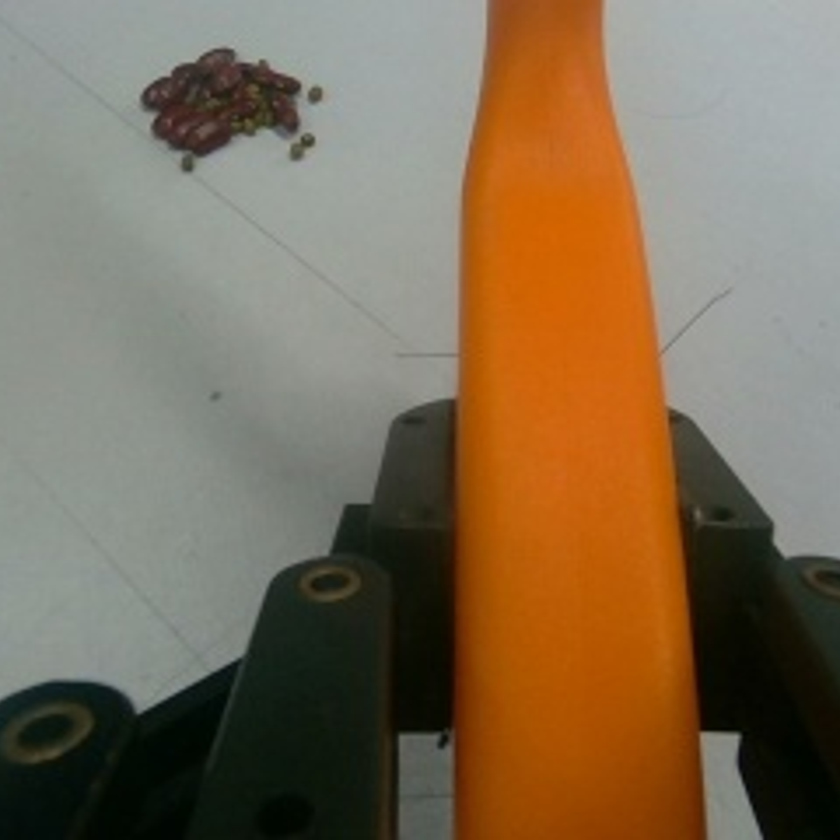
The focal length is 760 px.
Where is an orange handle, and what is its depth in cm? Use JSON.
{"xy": [575, 673], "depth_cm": 7.0}
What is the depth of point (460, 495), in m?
0.081
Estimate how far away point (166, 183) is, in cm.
23.5
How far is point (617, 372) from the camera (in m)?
0.084
